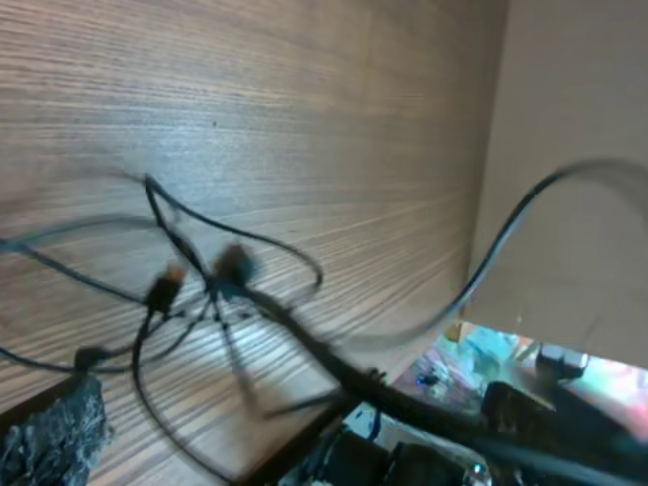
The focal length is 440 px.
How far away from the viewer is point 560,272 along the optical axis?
82.2cm

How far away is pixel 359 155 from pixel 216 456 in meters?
0.327

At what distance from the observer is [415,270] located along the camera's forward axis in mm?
672

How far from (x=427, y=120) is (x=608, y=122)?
35.6 centimetres

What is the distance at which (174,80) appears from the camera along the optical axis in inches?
10.69

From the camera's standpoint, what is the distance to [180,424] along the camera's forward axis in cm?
33.6

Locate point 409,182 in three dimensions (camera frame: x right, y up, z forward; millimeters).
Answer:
(114, 80, 594)

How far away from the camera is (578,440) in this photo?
6.9cm

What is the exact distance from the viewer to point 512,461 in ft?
0.278

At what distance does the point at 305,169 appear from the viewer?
40.1 cm

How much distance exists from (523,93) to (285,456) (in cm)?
71.7

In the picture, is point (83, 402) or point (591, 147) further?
point (591, 147)

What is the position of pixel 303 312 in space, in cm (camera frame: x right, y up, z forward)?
(-2.2, -7.1, 44.7)

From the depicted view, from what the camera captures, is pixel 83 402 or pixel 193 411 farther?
pixel 193 411

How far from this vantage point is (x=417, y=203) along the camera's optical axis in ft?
2.065

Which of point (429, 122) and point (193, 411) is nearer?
point (193, 411)

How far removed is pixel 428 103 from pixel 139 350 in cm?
47.6

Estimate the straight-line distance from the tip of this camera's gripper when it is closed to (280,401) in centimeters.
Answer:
37.5

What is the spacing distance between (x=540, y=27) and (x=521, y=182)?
0.870ft

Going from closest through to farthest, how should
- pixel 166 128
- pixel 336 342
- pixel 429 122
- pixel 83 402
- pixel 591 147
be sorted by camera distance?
pixel 83 402
pixel 166 128
pixel 336 342
pixel 429 122
pixel 591 147

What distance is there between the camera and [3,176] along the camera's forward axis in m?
0.204

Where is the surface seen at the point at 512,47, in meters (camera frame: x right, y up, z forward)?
(0.334, 0.348, 0.796)

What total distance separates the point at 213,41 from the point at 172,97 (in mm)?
52

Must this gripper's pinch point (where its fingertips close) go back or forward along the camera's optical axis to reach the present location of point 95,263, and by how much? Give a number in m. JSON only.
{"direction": "forward", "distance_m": 0.157}

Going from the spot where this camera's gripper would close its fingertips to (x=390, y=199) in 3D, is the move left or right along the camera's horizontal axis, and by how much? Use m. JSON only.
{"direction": "right", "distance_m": 0.090}

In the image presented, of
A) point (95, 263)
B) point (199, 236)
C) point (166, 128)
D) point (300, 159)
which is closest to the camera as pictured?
point (95, 263)

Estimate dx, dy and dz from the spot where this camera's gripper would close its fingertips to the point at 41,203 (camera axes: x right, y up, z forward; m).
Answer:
(-0.142, 0.055, 0.126)
